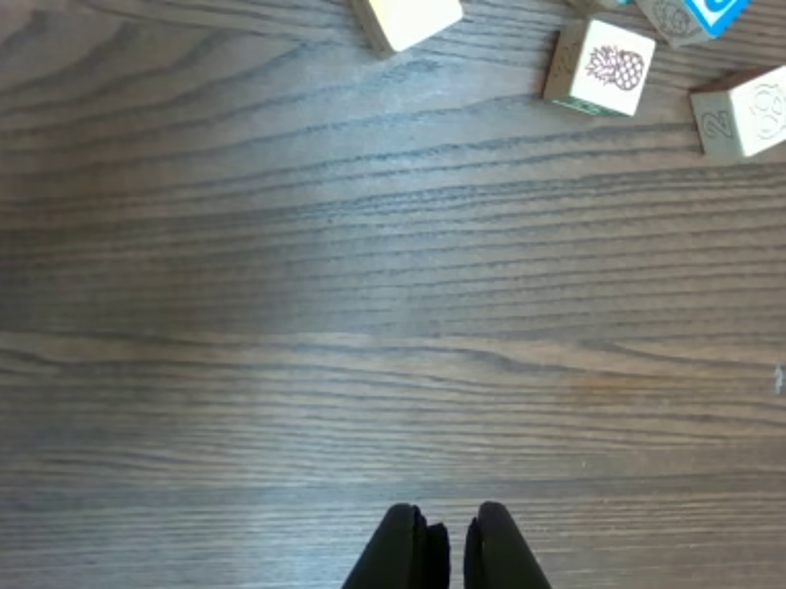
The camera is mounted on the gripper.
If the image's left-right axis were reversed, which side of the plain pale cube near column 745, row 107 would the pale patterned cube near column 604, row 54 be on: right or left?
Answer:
Right
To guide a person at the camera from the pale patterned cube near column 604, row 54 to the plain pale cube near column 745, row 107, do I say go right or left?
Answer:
Right
